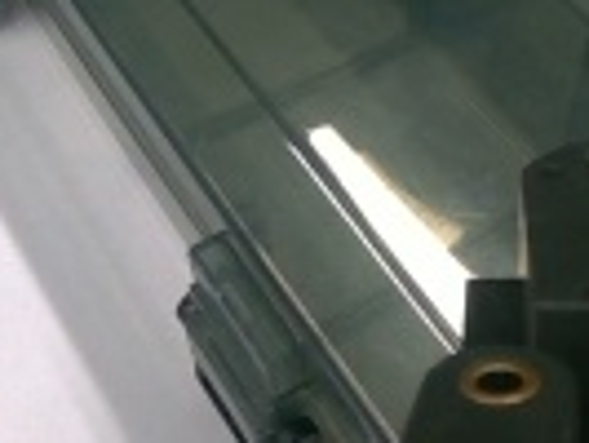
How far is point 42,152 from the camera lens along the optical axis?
7.44 inches

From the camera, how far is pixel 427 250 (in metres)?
0.169

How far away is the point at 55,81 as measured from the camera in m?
0.199

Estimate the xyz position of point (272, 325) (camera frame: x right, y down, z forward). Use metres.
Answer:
(-0.002, 0.011, 0.105)

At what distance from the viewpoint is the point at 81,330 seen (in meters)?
0.167

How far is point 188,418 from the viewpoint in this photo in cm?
15.7

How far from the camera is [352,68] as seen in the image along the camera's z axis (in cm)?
19.5

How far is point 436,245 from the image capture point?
0.555ft

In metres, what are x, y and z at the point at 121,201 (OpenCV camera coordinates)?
(-0.029, -0.004, 0.182)

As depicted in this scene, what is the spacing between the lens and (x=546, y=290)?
0.078 meters

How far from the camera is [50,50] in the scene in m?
0.204

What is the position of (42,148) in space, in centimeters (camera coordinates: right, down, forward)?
(-4.4, -1.4, 18.9)
